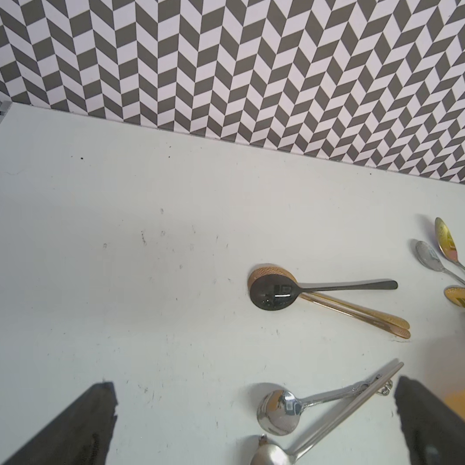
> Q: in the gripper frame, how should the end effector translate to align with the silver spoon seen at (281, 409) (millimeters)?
41 to the right / 189 down
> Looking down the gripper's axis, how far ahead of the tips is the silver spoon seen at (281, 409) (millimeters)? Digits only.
110
